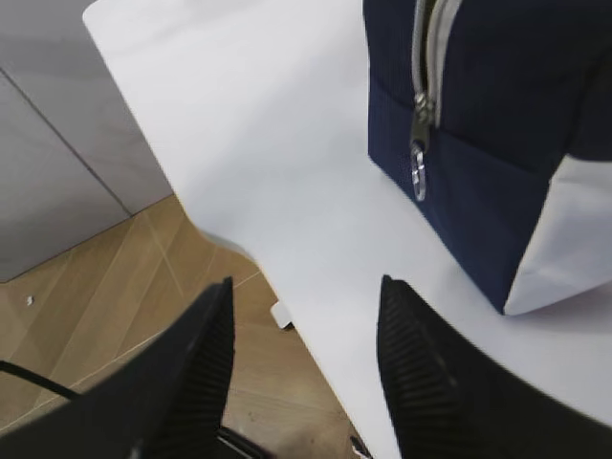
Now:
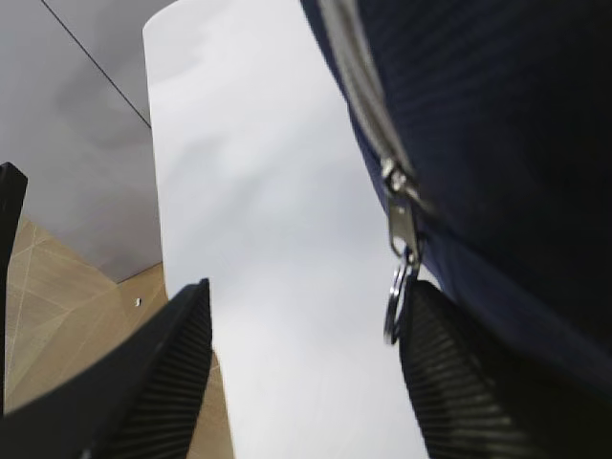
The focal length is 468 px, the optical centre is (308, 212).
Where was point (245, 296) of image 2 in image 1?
[260, 219]
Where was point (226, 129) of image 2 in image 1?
[203, 103]
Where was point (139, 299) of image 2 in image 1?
[31, 297]
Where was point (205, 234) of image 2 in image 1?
[210, 181]
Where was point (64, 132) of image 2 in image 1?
out of view
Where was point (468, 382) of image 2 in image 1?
on the gripper
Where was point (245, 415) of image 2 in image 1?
[283, 288]
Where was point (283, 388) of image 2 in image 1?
[306, 268]
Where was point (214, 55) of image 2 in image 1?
[172, 42]
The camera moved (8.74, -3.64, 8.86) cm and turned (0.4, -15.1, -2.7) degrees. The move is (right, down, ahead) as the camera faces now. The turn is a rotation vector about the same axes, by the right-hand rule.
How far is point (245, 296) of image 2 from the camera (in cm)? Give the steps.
In image 1: (260, 219)
Lens distortion: small
With the camera's turn undone = (260, 219) rotated by (-0.4, 15.1, 2.7) degrees = (384, 223)
Disparity in x = 384 - 245 = 139 px
Pixels from centre = 384 - 308 = 76 px
Depth = (focal length * move right - pixels from centre * move ahead) / disparity = (468 * 8.74 - 76 * 8.86) / 139 = (4090.32 - 673.36) / 139 = 3416.96 / 139 = 24.6 cm
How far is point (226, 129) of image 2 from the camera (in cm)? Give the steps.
In image 1: (203, 103)
Lens distortion: small
With the camera's turn undone = (203, 103) rotated by (-0.4, 15.1, 2.7) degrees = (333, 107)
Disparity in x = 333 - 226 = 107 px
Pixels from centre = 333 - 308 = 25 px
Depth = (focal length * move right - pixels from centre * move ahead) / disparity = (468 * 8.74 - 25 * 8.86) / 107 = (4090.32 - 221.5) / 107 = 3868.82 / 107 = 36.2 cm
